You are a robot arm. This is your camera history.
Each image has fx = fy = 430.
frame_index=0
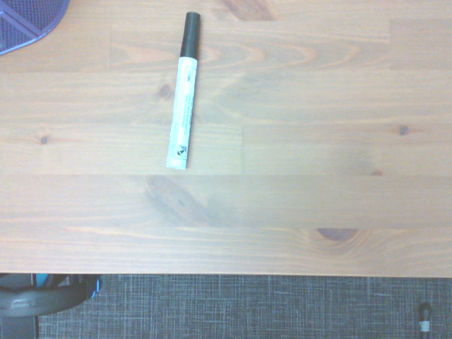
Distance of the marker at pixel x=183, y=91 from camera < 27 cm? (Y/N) N
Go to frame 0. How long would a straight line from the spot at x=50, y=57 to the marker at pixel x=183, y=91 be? approx 12.4 cm
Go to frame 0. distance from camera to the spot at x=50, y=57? Estimated at 38.0 cm.
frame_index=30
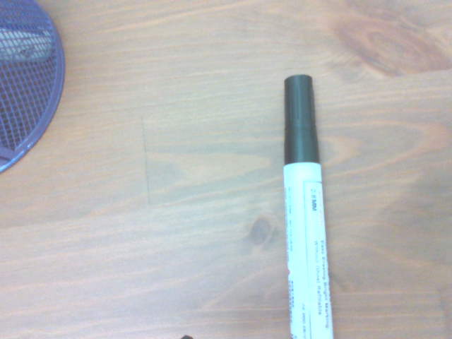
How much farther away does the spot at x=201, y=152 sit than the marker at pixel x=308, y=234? The spot at x=201, y=152 is 2.6 cm farther back.
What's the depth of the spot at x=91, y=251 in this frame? Approximately 19.1 cm.
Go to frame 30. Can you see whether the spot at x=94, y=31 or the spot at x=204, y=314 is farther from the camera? The spot at x=94, y=31, I'd say.
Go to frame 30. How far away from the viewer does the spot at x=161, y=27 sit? Estimated at 20.7 cm.
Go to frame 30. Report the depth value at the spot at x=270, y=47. It's 20.1 cm away.
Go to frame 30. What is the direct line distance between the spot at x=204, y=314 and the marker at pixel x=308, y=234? They're about 5.6 cm apart.
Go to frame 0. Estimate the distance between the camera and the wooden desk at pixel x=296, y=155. 37.5 cm, roughly.
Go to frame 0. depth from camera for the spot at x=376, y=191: Around 37.3 cm.
